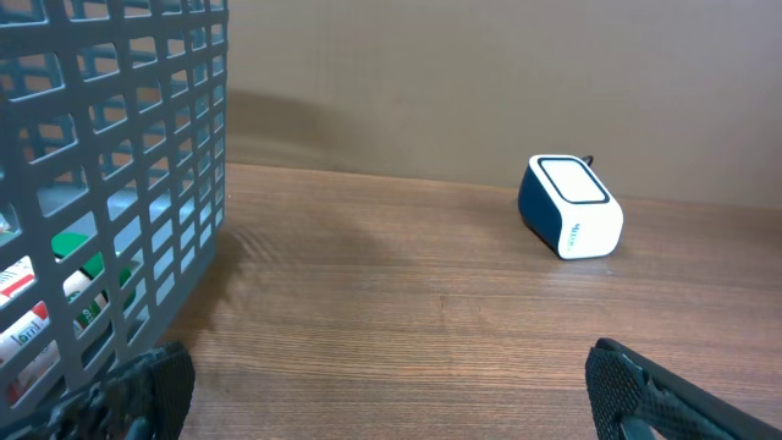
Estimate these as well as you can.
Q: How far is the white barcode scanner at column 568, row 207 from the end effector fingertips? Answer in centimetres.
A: I estimate 41.5 cm.
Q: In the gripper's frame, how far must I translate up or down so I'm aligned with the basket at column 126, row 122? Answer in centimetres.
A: For the arm to point straight at the basket at column 126, row 122, its up/down shift in the tool frame is 3.1 cm up.
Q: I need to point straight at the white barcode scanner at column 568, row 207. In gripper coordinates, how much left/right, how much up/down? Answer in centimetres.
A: Move 20.2 cm to the right and 11.3 cm down.
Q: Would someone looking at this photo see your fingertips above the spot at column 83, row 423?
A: Yes.
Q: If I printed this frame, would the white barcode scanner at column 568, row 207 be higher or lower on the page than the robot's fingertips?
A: In the frame, the white barcode scanner at column 568, row 207 appears higher than the robot's fingertips.
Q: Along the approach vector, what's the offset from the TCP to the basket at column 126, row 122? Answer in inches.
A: Looks like 4.7 in.
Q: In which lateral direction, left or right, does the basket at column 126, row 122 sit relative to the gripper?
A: Left, as far as I can tell.
